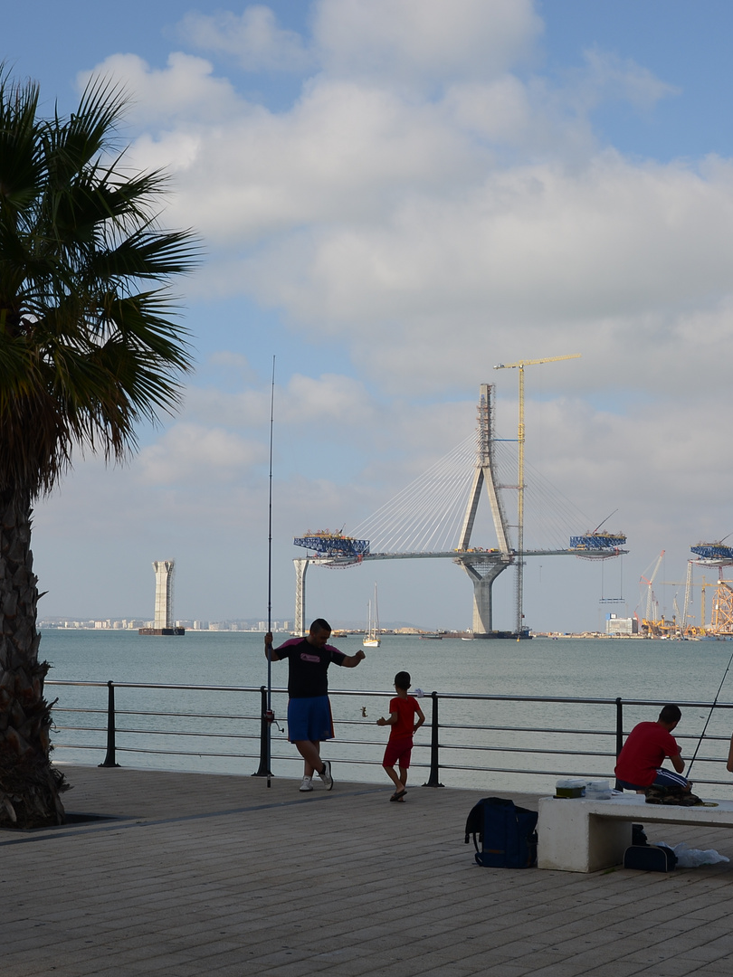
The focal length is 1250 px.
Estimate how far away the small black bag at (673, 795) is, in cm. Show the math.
Endpoints: (643, 795), (701, 799)
Physical size ≈ 36.7 cm
Apparent size = √((701 − 643)² + (799 − 795)²) = 58 px
Depth = focal length × physical size ÷ apparent size = 1250 × 36.7 ÷ 58 = 790.9 cm
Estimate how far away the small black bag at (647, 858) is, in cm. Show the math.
Endpoints: (624, 855), (677, 859)
Physical size ≈ 35.0 cm
Apparent size = √((677 − 624)² + (859 − 855)²) = 53 px
Depth = focal length × physical size ÷ apparent size = 1250 × 35.0 ÷ 53 = 825.5 cm
